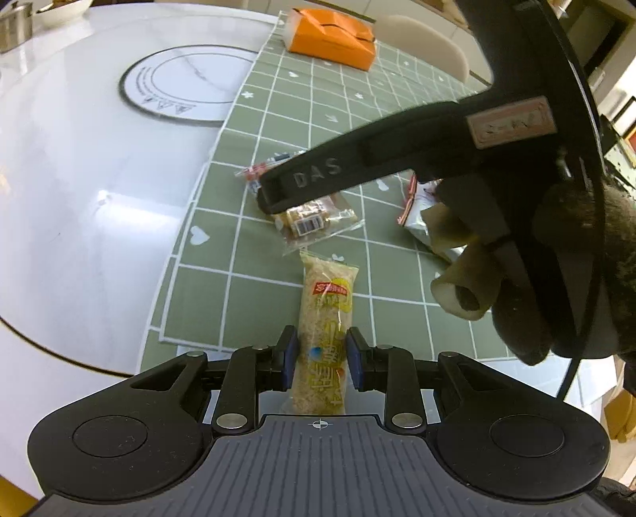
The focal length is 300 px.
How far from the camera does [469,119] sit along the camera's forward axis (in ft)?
0.261

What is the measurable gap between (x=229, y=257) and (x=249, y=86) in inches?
9.10

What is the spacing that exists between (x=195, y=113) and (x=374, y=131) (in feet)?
0.788

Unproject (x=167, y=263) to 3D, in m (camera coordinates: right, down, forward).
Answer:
(-0.097, 0.000, 0.173)

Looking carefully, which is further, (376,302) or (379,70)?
(379,70)

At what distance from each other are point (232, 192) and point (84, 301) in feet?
0.437

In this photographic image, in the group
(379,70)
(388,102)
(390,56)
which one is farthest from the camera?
(390,56)

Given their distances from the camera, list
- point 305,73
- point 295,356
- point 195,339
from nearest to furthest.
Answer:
point 295,356, point 195,339, point 305,73

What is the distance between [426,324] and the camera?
8.58 inches

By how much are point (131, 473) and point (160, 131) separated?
272 mm

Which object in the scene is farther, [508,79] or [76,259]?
[76,259]

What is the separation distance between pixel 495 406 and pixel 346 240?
0.590ft

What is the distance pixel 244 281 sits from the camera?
0.185 m

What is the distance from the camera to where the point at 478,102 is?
77 millimetres

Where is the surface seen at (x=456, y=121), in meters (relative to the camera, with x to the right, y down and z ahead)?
(0.045, -0.046, 0.081)

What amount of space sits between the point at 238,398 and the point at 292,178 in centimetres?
8.1

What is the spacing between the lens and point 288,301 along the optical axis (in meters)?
0.189

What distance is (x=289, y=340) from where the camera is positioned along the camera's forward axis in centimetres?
12.2

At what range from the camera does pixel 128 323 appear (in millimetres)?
147

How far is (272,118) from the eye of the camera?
27.9 centimetres

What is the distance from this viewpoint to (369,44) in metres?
0.412

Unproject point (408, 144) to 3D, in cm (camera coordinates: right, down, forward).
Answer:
(3.0, -3.9, 9.0)

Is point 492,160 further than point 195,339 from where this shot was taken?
No
